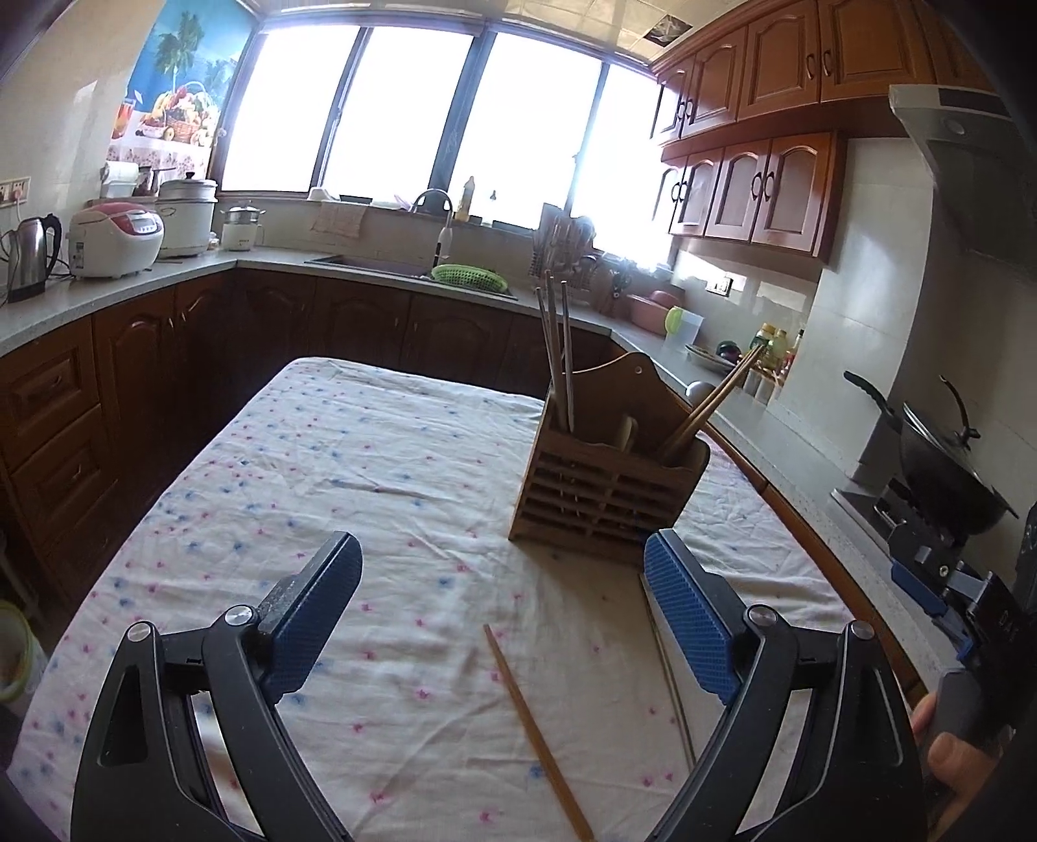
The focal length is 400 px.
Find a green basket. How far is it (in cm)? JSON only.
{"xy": [468, 276], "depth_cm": 137.2}
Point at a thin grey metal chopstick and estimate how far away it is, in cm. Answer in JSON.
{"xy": [668, 674], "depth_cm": 24.4}
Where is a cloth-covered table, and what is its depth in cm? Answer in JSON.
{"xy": [363, 467], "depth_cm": 39.6}
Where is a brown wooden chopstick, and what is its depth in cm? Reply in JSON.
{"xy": [532, 728], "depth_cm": 19.4}
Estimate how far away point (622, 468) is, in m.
0.313
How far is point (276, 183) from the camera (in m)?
1.614
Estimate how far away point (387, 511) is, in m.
0.346
